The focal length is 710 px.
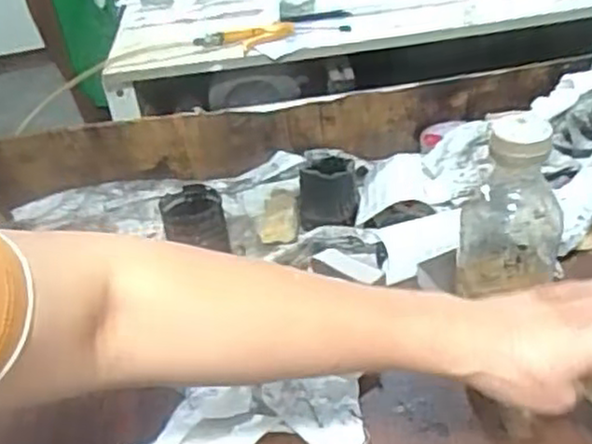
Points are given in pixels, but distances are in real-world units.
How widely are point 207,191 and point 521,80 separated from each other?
1.271 feet

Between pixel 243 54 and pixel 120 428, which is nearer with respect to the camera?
pixel 120 428

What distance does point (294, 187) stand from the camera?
0.85 meters

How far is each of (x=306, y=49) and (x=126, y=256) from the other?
93.7cm

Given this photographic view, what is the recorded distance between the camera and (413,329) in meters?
0.40

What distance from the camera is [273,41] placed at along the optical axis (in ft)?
4.07

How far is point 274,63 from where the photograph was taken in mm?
1242

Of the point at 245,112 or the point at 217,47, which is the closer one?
the point at 245,112

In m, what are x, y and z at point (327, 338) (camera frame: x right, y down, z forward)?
(0.017, 0.064, 0.389)

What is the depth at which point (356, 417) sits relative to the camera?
1.815 feet

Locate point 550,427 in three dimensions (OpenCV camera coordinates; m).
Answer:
(0.191, 0.154, 0.529)

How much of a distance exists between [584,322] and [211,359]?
0.21 meters

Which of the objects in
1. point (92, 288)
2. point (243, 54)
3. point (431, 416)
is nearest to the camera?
point (92, 288)

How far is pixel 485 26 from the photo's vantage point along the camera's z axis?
1208 mm

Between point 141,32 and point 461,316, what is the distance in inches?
45.10

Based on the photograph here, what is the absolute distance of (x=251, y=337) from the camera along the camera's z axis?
0.37m

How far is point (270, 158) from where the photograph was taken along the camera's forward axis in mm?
849

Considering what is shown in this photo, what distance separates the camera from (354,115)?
872 millimetres

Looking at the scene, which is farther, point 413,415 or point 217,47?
point 217,47

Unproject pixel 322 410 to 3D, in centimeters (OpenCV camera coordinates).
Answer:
(2.1, 14.8, 55.3)

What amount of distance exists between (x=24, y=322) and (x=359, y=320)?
0.581 ft

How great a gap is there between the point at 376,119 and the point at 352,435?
44.2 centimetres

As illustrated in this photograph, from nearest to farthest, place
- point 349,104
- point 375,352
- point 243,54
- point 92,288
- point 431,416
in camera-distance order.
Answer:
1. point 92,288
2. point 375,352
3. point 431,416
4. point 349,104
5. point 243,54
